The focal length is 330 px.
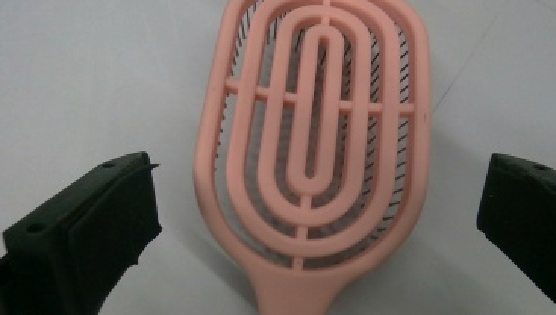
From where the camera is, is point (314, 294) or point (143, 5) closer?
point (314, 294)

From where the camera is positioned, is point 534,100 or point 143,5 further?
point 143,5

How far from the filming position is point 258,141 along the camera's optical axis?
0.139m

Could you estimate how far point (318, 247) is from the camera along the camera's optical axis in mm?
103

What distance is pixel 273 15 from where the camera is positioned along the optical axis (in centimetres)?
12.0

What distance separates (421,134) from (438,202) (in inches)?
1.67

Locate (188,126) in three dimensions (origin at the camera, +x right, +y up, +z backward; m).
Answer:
(-0.039, 0.014, -0.146)

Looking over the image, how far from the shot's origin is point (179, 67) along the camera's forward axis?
15.3 centimetres

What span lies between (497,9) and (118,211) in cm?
17.6

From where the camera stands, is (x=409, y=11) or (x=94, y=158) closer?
(x=409, y=11)

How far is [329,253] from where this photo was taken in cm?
10.2

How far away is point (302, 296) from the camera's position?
0.334ft

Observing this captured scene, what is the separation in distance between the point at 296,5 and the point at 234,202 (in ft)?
0.251

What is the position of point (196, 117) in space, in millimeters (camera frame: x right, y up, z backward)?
(-36, 18, -146)

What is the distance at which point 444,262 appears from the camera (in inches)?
4.90

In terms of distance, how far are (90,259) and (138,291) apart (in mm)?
77

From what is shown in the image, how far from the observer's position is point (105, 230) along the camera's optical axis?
0.066m
